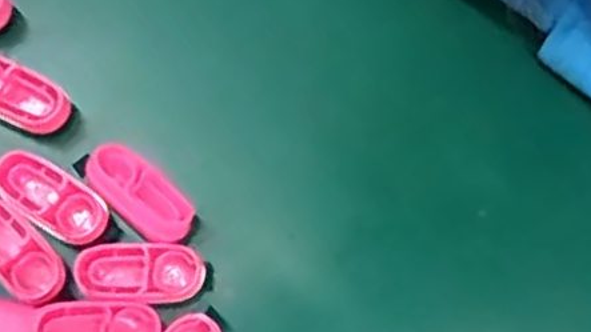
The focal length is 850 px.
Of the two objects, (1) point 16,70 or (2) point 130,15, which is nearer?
(1) point 16,70

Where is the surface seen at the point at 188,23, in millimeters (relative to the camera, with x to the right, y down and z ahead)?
(-38, -51, 306)

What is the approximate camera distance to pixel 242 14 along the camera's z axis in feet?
1.005

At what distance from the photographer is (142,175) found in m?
0.242

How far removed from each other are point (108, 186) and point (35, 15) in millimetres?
88

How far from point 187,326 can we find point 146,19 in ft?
0.402

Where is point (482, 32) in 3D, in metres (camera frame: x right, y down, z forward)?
(0.065, -0.046, 0.295)

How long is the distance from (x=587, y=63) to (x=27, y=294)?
17.2 centimetres

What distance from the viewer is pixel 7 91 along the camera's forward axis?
0.819 feet

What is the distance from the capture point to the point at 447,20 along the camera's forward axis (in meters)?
0.298

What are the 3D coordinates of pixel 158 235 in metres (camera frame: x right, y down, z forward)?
(-0.037, 0.019, 0.234)

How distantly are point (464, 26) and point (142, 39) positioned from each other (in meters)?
0.114

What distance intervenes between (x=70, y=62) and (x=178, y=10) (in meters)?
0.042

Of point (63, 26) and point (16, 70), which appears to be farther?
point (63, 26)

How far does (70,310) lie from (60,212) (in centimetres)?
2.9

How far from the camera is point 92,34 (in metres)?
0.300

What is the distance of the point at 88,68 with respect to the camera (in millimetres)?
302

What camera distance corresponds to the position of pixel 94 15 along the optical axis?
298 mm

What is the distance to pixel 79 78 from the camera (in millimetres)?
301

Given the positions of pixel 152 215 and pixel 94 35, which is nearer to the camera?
pixel 152 215

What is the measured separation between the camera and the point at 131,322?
0.755ft
